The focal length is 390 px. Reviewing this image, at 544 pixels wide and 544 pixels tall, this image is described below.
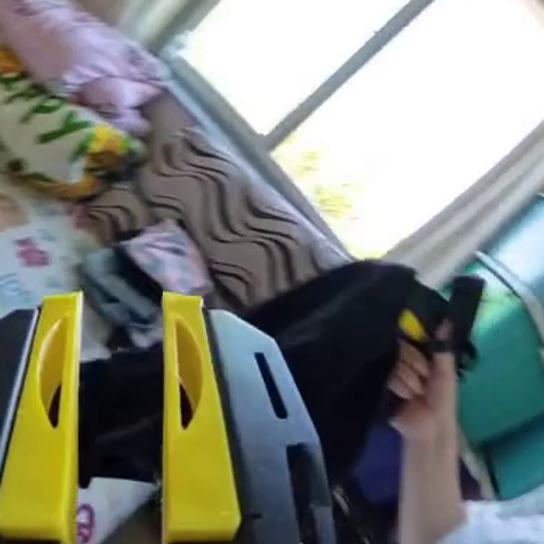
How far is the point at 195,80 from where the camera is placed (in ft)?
4.756

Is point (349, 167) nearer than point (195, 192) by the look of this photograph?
No

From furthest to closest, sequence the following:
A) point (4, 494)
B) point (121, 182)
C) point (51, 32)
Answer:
1. point (121, 182)
2. point (51, 32)
3. point (4, 494)

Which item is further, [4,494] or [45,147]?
[45,147]

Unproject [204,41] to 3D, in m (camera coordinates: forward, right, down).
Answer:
(1.453, -0.212, -0.939)

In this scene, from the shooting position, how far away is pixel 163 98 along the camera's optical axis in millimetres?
1276

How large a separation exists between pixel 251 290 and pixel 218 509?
1067 mm

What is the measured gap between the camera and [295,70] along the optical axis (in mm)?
1407

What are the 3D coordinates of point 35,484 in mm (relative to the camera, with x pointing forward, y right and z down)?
(54, -39, 39)

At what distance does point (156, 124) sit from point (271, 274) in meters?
0.676

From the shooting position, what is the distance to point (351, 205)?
57.26 inches

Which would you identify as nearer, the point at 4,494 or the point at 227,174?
the point at 4,494

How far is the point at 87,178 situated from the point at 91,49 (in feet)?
1.332

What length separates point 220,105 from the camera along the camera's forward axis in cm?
145.8

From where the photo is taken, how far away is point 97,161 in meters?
1.114

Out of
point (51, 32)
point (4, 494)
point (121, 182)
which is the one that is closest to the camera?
point (4, 494)

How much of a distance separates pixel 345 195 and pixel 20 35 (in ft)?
3.953

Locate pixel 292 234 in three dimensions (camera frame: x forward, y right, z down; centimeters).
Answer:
(115.1, 6.0, -10.5)

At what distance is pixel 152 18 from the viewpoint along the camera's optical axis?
4.198 ft

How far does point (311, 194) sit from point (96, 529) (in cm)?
126.1

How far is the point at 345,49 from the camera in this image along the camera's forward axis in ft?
4.406

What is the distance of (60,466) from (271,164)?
4.789 ft

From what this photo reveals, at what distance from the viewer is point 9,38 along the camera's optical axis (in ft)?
2.922
